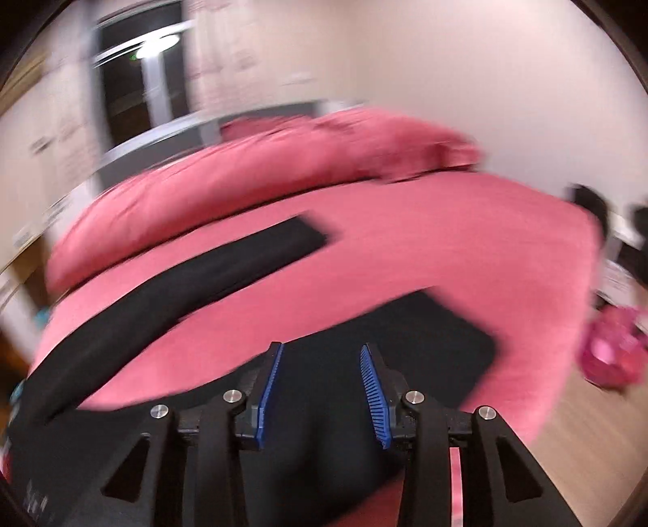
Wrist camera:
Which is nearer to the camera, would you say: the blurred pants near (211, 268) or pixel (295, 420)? pixel (295, 420)
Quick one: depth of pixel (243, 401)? 2.9 in
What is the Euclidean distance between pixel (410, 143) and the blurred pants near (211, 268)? 26.8 in
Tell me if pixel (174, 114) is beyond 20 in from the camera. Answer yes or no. yes
